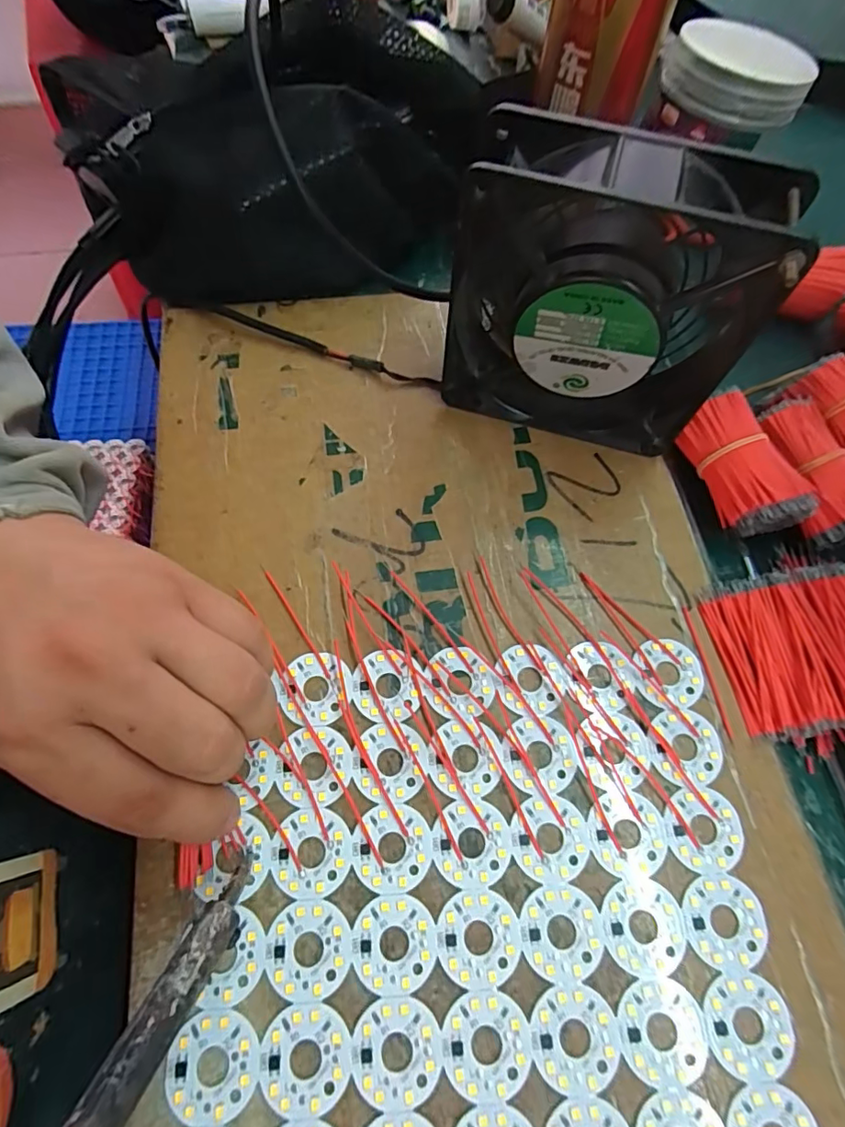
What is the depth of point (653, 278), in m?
0.210
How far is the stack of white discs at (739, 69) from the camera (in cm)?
31.4
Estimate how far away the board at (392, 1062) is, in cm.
17.6
